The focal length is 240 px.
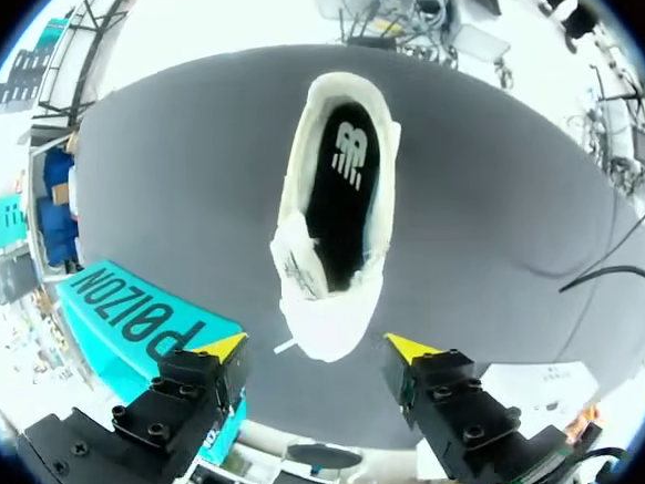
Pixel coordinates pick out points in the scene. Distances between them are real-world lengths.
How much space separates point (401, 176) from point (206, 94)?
0.27 meters

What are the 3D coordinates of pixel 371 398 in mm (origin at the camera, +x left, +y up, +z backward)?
(-84, -261, -323)

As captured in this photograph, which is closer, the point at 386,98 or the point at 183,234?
the point at 386,98

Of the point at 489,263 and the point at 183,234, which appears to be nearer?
the point at 489,263

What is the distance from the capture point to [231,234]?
0.29 m

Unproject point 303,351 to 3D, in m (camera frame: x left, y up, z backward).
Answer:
(0.028, -0.161, -0.317)

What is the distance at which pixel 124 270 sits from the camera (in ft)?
1.16

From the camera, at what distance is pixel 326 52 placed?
8.14 inches

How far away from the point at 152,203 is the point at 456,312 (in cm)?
47.6

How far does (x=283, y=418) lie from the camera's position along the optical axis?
385 millimetres

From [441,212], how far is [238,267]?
26.0 centimetres

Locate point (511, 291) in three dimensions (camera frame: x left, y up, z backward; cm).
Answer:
(-25.8, -6.5, -23.7)

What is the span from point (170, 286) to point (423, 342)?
411 mm

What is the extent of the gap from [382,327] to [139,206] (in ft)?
1.42

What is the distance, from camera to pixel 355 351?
0.30m

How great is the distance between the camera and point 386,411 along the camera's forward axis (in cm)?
32.9

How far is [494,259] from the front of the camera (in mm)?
233

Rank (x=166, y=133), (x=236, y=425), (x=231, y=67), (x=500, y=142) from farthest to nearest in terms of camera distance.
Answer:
(x=236, y=425)
(x=166, y=133)
(x=231, y=67)
(x=500, y=142)

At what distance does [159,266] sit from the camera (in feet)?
1.09

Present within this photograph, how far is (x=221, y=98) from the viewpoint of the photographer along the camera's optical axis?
24.1 cm

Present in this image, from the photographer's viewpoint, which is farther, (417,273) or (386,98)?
(417,273)

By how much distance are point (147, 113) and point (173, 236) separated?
220 millimetres

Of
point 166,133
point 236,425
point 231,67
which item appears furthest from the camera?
point 236,425
